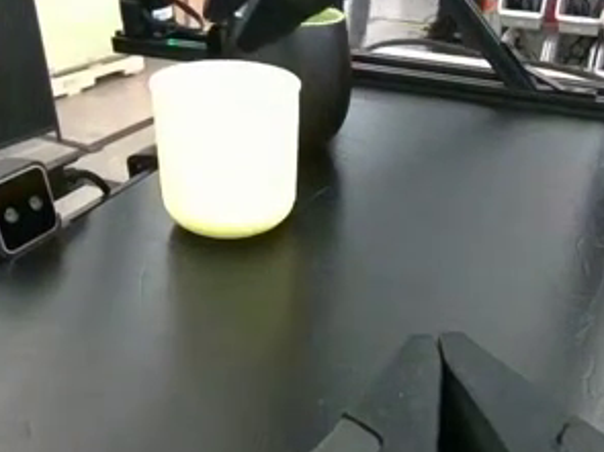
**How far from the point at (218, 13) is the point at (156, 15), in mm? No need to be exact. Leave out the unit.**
477

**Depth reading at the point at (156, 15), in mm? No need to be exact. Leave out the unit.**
800

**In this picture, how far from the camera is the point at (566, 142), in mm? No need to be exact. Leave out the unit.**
548

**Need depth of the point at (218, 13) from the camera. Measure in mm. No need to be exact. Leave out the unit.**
358

